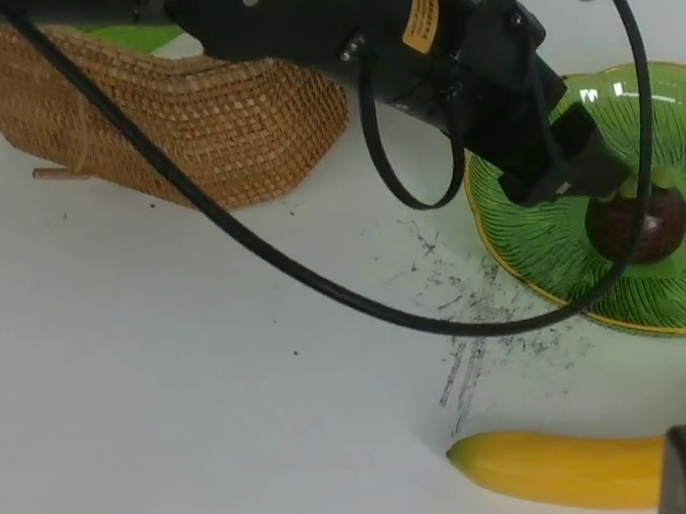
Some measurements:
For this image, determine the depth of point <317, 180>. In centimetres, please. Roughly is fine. 68 cm.
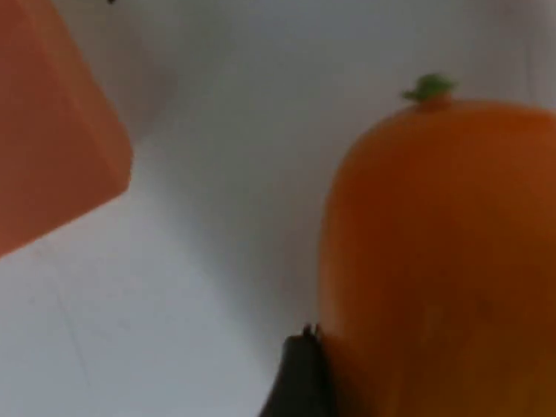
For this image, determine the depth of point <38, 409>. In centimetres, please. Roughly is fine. 13 cm.
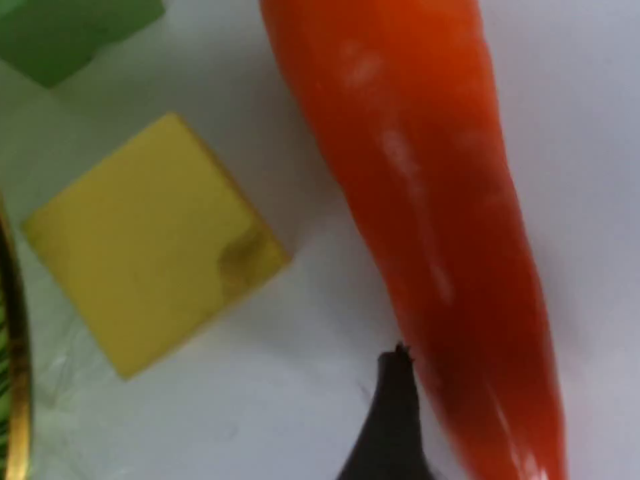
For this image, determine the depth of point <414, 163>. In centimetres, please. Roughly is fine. 12 cm.
